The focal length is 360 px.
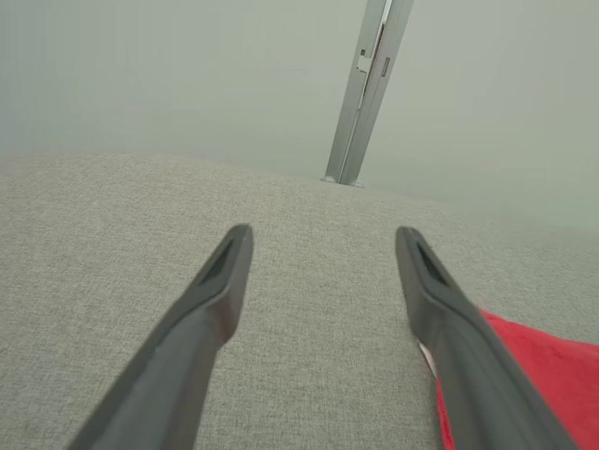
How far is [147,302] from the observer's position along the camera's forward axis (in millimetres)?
241

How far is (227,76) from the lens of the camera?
0.679 metres

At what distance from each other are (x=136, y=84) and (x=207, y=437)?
68.7 centimetres

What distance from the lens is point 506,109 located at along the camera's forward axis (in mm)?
700

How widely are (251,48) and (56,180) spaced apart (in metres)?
0.437

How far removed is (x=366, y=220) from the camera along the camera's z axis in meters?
0.380

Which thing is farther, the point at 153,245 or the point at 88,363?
the point at 153,245

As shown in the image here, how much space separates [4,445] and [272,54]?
652 millimetres

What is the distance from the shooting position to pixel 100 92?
2.288ft

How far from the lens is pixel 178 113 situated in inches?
28.26

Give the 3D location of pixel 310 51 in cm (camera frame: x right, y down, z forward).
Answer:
(2.1, -32.2, 65.1)

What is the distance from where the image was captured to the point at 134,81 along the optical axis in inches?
26.98

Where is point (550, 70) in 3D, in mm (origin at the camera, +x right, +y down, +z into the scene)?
(490, -302, 658)

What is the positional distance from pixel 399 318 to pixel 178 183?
0.261 meters

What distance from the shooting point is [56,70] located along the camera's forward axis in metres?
0.677

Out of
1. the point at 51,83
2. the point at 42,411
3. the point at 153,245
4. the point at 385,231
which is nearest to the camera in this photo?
the point at 42,411

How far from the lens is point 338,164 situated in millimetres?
772

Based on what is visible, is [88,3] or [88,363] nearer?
[88,363]

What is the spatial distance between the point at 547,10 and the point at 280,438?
31.38 inches

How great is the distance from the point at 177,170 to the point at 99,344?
0.806 feet

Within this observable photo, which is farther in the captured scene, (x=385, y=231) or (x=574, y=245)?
(x=574, y=245)

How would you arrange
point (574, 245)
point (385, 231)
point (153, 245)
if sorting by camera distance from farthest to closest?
point (574, 245), point (385, 231), point (153, 245)

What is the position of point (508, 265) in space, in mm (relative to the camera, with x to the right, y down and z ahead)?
(214, 41, 355)
